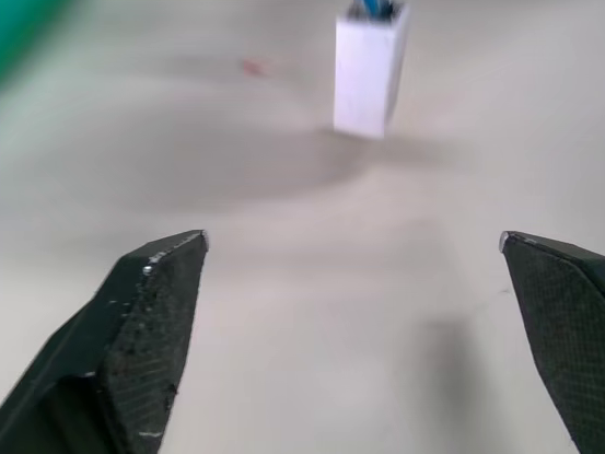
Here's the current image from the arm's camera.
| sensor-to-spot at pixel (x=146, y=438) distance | 6.7cm. |
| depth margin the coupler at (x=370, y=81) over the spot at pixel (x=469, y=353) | 2.3cm. |
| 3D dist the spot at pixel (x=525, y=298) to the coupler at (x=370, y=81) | 7.8cm. |
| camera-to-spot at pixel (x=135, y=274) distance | 7.2cm. |
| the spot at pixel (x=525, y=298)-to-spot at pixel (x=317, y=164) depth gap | 5.4cm. |
